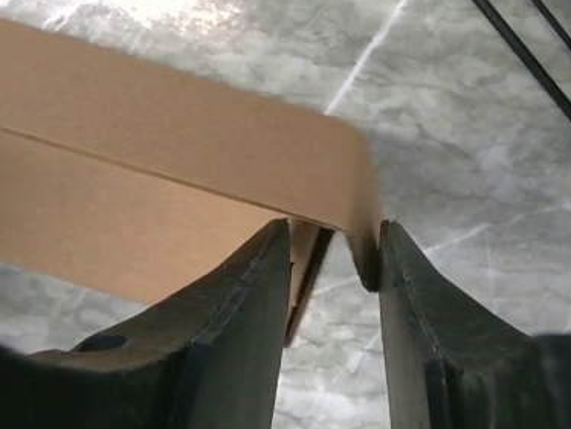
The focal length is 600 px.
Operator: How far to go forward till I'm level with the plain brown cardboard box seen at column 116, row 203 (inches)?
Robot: The plain brown cardboard box seen at column 116, row 203 is 1.7 inches ahead.
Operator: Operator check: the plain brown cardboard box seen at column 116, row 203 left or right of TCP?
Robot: That's left.
